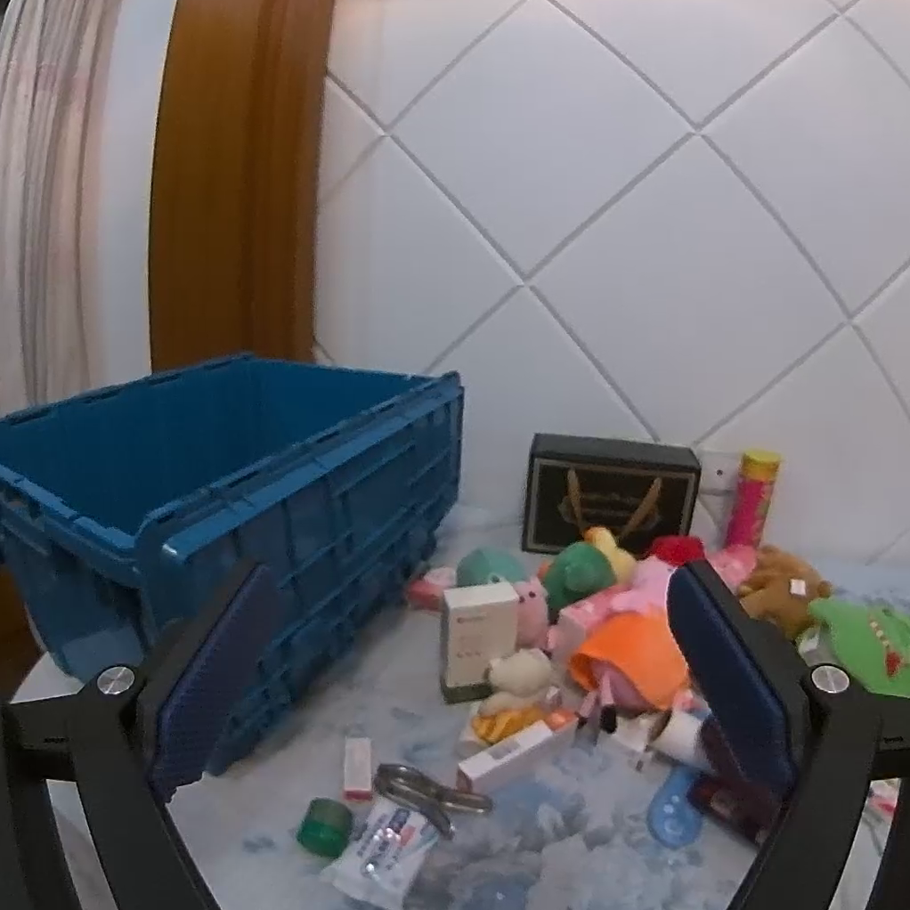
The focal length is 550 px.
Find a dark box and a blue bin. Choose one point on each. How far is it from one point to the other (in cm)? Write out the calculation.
Dark box: pixel (615, 472), depth ≈ 83.9 cm
Blue bin: pixel (116, 500), depth ≈ 63.5 cm
Difference across the image ≈ 71.7 cm
Depth difference = 83.9 − 63.5 = 20.4 cm
Distance = √(difference across the image² + depth difference²) = √(71.7² + 20.4²) = 74.5 cm
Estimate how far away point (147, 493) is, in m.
0.689
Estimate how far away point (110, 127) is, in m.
1.271
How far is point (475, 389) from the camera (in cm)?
105.6
